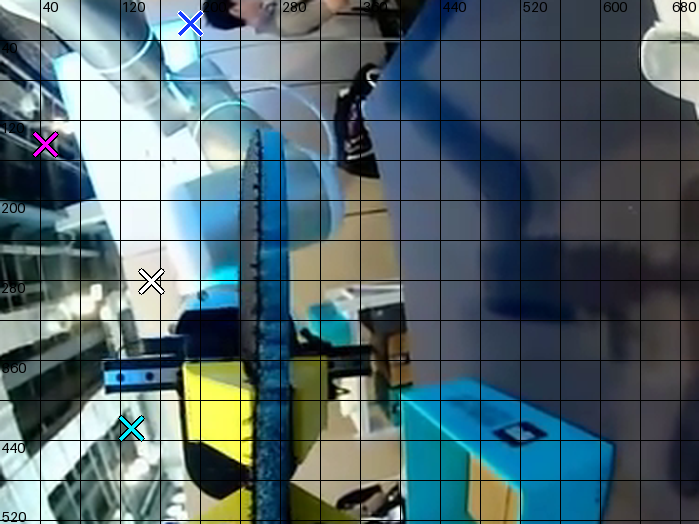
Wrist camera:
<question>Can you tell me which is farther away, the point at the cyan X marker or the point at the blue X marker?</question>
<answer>The point at the cyan X marker.</answer>
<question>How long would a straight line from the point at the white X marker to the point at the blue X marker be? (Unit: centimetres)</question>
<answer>149cm.</answer>
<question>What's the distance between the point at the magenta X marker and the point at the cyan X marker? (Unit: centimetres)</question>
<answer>486cm.</answer>
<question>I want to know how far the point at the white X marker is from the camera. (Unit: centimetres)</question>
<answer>213cm.</answer>
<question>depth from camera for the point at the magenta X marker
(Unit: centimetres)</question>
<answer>440cm.</answer>
